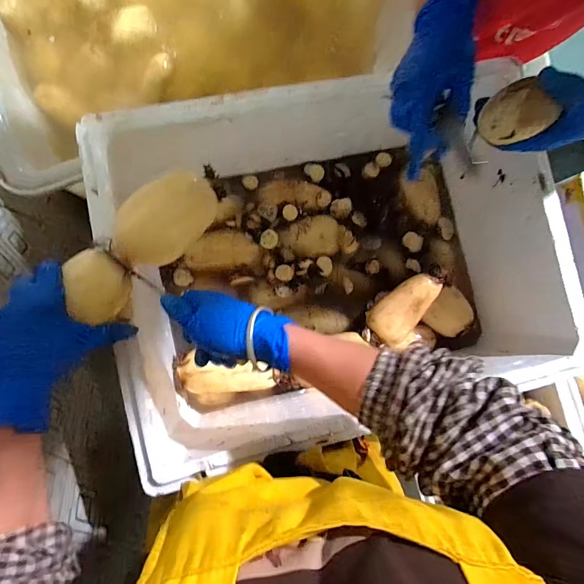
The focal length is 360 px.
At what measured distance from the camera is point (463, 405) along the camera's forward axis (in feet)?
0.871

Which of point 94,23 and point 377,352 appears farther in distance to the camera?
point 94,23

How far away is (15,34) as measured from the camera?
699 millimetres

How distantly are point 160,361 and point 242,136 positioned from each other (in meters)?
0.335

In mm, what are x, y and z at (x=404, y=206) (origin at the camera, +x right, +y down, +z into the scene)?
(203, -156, 666)

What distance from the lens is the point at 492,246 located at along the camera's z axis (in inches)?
23.75

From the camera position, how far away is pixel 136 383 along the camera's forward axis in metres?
0.404

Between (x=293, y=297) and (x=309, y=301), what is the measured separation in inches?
1.15

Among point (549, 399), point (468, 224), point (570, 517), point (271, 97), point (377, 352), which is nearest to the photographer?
point (570, 517)

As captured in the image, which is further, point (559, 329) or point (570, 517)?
point (559, 329)

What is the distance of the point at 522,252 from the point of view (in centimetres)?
54.6

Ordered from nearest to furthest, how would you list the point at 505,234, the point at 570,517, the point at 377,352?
the point at 570,517 < the point at 377,352 < the point at 505,234

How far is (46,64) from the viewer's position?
0.722 meters

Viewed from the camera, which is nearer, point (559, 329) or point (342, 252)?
point (559, 329)

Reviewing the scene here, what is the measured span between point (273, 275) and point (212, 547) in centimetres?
45.9

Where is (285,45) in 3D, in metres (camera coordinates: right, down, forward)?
(-0.015, -0.544, 0.792)

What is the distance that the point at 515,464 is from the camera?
235mm

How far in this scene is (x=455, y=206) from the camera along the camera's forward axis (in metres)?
0.660

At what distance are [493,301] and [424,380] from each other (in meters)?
0.417

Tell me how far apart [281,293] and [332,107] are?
0.295 metres

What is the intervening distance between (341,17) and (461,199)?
0.503 meters

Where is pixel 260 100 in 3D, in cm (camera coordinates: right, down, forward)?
(-4.0, -24.1, 45.0)

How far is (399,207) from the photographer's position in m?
0.668
